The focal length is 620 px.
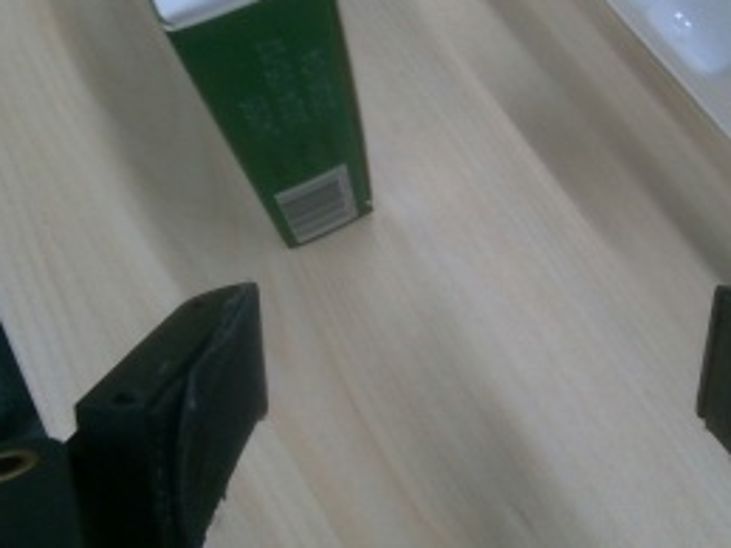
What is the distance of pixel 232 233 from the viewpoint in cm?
18.5

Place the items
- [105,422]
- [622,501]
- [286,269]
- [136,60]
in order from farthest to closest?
1. [136,60]
2. [286,269]
3. [622,501]
4. [105,422]

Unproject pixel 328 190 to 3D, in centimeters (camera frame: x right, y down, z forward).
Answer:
(-0.9, -2.2, 16.1)

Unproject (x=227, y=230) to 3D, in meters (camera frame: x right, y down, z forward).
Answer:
(-0.040, -0.013, 0.185)

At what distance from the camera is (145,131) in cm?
19.8

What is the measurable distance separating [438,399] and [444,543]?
36mm

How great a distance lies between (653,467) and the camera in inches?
6.17

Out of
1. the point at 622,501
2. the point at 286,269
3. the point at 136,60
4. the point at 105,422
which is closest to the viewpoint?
the point at 105,422

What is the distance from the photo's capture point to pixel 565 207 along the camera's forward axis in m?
0.18

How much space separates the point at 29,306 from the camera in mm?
179

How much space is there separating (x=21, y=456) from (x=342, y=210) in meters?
0.12

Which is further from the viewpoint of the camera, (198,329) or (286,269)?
(286,269)

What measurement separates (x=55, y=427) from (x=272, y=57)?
0.12m

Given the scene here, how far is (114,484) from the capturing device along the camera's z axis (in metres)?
0.07

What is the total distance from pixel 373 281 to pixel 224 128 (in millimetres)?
70

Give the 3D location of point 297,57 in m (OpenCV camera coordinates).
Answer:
(-0.012, -0.039, 0.112)

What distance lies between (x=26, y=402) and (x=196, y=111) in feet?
0.50

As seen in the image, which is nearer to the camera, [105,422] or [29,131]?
[105,422]

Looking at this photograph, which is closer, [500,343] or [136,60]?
[500,343]

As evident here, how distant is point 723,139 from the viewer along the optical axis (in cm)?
18.8

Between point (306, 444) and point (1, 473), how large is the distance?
0.10 m

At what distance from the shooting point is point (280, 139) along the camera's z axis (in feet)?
0.43

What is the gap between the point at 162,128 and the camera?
199 millimetres
